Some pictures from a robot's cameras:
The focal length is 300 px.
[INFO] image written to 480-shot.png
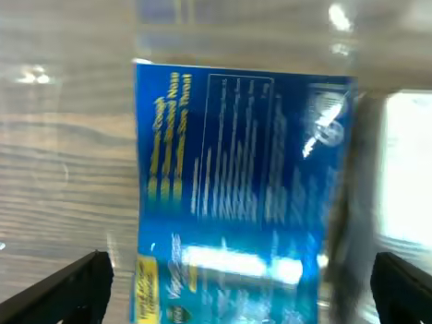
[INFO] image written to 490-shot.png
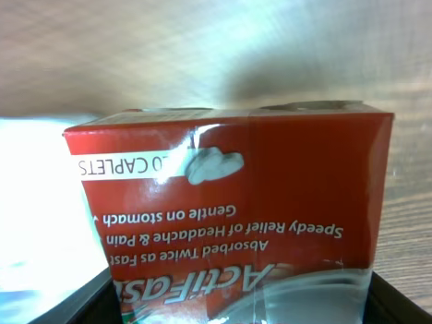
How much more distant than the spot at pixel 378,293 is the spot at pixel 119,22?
126 mm
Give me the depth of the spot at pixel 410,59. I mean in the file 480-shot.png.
125 mm
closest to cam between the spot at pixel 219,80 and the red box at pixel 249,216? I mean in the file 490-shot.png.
the red box at pixel 249,216
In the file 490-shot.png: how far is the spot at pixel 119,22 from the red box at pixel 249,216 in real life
177 mm
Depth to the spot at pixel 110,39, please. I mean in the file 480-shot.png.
147 mm
